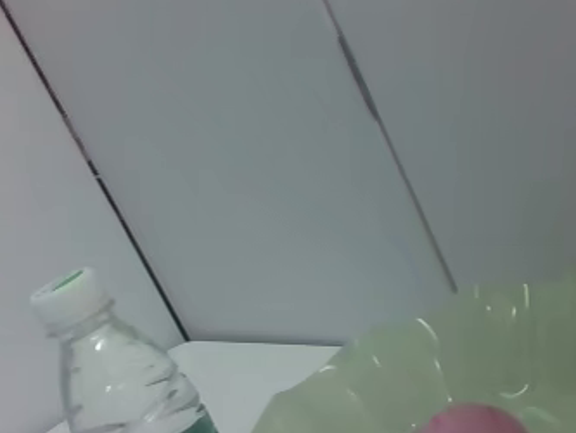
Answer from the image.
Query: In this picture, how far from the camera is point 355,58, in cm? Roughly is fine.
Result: 60cm.
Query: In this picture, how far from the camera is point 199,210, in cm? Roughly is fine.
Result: 83cm.
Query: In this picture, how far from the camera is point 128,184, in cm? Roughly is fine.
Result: 90cm.
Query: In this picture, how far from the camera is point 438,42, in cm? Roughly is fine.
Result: 54cm.
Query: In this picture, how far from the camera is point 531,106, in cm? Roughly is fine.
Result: 52cm.
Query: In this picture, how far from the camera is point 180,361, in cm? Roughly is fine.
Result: 90cm.
